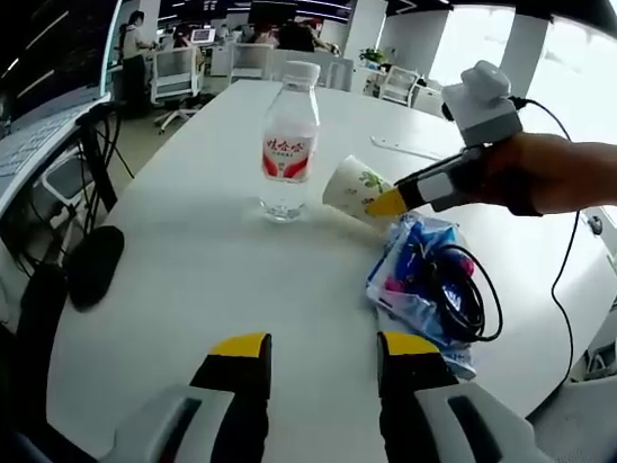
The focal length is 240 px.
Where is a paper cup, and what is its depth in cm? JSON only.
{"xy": [356, 186], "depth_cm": 25.3}
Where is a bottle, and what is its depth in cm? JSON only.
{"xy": [293, 122], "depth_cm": 19.6}
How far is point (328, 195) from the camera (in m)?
0.262
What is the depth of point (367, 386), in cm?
16.2
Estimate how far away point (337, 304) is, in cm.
21.4
